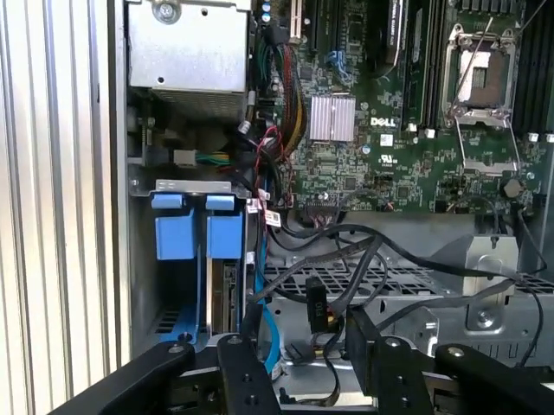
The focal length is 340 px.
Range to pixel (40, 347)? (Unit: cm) 35 cm
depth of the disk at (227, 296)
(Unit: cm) 22 cm
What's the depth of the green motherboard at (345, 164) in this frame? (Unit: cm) 35 cm
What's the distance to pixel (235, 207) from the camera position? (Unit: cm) 21 cm
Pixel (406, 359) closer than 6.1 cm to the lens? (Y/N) N
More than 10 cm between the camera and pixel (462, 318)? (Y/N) Y
